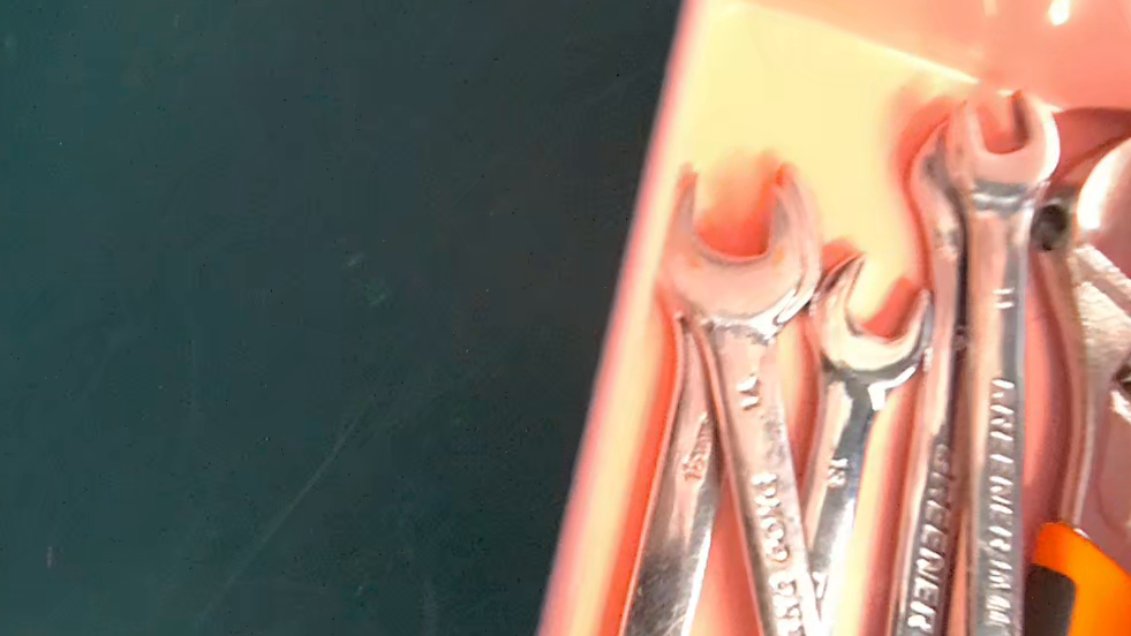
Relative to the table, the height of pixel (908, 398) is 0 mm.
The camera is 160 mm above the table.
